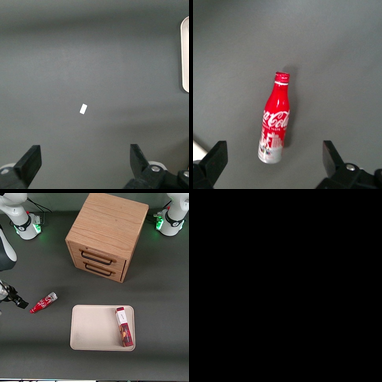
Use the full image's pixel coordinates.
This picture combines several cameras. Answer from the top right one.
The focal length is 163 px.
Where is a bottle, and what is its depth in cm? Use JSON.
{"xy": [274, 119], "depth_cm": 29.3}
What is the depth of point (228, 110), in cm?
35.1
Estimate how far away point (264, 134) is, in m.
0.31
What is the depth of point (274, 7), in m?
0.31
